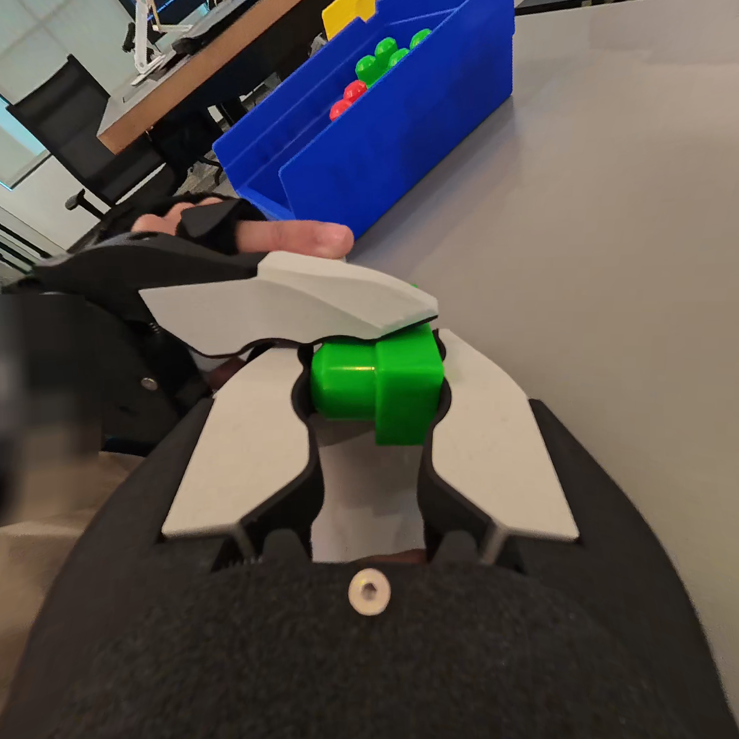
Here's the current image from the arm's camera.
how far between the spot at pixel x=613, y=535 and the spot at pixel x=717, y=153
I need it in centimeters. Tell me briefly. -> Straight line: 29.8 cm.
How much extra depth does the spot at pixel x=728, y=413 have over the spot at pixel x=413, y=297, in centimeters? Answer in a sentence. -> Depth difference is 4.7 cm.
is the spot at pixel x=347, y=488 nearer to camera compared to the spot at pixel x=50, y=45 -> Yes
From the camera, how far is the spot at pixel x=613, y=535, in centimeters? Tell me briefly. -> 6.1 cm from the camera.
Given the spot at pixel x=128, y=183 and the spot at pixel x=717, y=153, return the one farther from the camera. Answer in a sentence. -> I think the spot at pixel x=128, y=183.
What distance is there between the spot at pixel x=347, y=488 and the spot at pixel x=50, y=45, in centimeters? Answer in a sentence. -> I get 540.3 cm.
